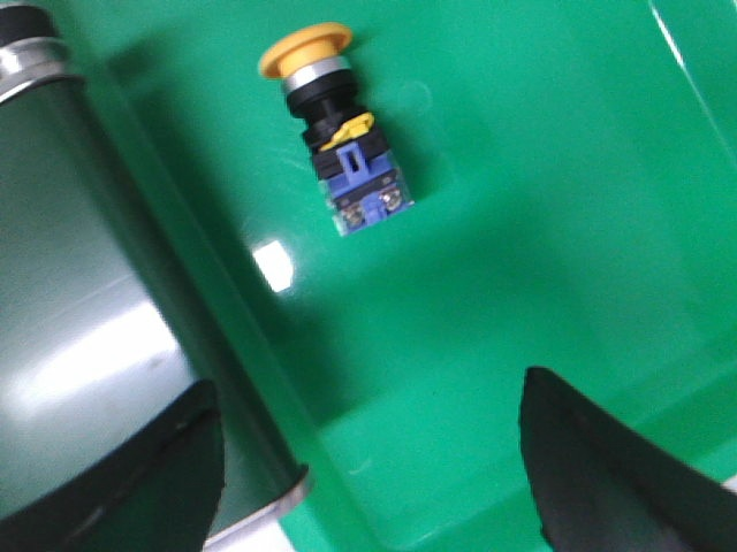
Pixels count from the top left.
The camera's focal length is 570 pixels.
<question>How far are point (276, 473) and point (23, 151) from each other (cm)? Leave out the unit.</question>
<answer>12.9</answer>
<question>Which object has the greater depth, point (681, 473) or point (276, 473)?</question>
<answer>point (276, 473)</answer>
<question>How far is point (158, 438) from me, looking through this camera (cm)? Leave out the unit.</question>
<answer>8.8</answer>
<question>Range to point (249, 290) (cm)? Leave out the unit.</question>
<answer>24.6</answer>
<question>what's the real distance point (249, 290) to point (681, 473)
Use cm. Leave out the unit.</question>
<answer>19.4</answer>
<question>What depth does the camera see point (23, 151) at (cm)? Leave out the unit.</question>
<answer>17.6</answer>
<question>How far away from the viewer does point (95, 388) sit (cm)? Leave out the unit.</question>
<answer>18.1</answer>
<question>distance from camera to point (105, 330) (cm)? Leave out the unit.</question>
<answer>18.1</answer>
